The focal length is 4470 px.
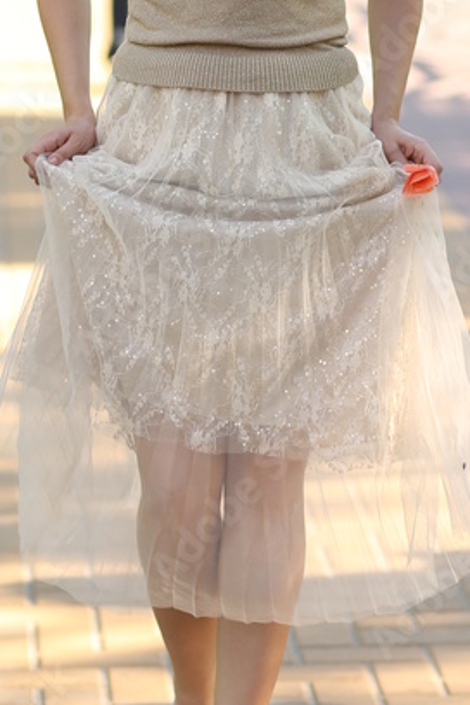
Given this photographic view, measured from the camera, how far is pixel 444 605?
31.7ft

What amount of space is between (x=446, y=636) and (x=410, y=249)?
2.49 metres

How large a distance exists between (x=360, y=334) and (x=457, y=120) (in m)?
12.0

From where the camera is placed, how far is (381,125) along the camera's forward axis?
708cm

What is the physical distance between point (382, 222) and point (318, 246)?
0.47 feet

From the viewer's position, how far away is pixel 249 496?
699 cm

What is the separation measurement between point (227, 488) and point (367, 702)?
175 cm

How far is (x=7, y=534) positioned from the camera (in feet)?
34.0

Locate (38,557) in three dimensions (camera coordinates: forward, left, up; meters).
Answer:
(7.31, 0.32, -0.33)

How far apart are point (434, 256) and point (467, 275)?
7510mm

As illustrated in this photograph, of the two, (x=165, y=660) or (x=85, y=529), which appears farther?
(x=165, y=660)

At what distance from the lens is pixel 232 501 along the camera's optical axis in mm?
7027

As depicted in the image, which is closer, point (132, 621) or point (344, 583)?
point (344, 583)

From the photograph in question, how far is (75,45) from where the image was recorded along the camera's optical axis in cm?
714

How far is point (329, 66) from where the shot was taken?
6.87 metres

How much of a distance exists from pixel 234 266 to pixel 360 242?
0.25 m

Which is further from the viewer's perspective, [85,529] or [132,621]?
[132,621]

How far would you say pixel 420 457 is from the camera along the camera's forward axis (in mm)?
7133

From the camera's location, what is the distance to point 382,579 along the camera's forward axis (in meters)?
7.34

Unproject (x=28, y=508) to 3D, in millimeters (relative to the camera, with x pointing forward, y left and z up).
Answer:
(7261, 335, -253)

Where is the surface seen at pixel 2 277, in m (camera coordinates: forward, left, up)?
(14.12, 0.73, 0.24)
